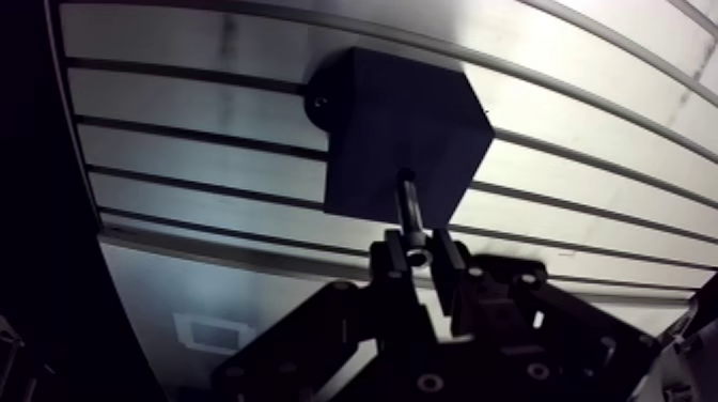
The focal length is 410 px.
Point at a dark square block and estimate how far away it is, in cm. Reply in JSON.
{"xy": [396, 128], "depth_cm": 19.5}
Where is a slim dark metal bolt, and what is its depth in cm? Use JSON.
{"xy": [408, 209], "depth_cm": 19.1}
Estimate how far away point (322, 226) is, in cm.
34.3
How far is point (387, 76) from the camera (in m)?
0.21
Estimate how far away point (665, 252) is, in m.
0.38
